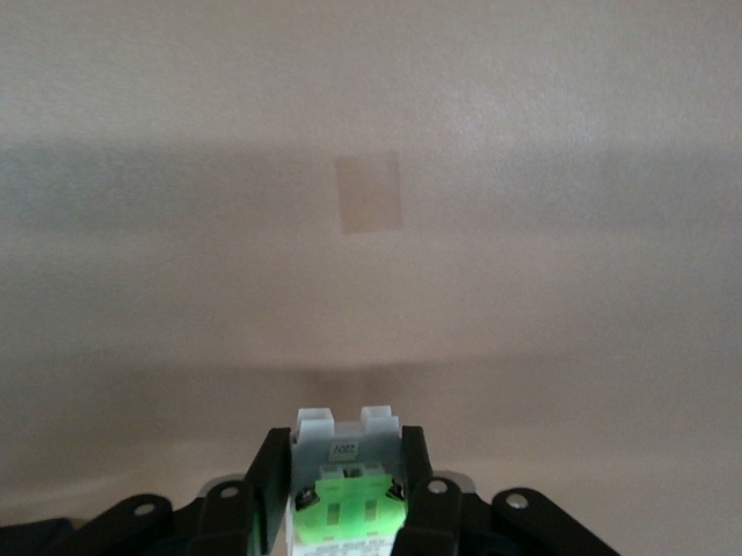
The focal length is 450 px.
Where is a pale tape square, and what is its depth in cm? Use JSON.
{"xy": [369, 192], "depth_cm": 17.5}
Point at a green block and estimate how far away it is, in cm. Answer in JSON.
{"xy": [346, 502], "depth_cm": 13.8}
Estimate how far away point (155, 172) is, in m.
0.166
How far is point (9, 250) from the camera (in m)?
0.168
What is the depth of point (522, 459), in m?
0.216
